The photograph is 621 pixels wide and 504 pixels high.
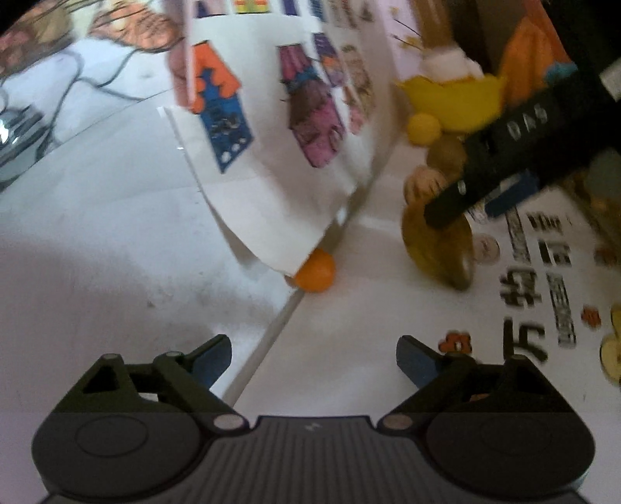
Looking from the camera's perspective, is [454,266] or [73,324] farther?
[454,266]

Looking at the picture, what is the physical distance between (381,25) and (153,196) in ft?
1.850

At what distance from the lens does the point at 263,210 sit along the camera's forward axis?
0.587ft

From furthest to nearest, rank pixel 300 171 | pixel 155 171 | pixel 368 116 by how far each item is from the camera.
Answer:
1. pixel 368 116
2. pixel 300 171
3. pixel 155 171

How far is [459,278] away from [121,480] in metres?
0.203

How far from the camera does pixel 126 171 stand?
10.8 cm

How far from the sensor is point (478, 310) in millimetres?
173

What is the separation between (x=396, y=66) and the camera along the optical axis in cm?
46.5

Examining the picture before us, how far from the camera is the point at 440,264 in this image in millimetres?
184

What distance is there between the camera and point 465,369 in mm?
83

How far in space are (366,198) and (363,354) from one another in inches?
8.11

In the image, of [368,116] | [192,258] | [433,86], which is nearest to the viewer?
[192,258]

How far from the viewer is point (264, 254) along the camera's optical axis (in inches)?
6.60

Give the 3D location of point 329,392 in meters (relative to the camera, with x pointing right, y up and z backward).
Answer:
(0.010, -0.074, -0.162)

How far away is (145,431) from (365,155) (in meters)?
0.323

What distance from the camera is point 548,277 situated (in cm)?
16.9

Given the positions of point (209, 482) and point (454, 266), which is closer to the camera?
point (209, 482)

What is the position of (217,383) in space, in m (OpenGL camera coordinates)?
(-0.061, -0.073, -0.167)

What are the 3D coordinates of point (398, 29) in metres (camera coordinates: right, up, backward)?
(0.174, 0.488, -0.413)

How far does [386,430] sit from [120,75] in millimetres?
172

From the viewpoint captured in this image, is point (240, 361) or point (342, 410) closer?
point (342, 410)

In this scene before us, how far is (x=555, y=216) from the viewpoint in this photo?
0.211 metres

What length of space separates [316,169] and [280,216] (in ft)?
0.217
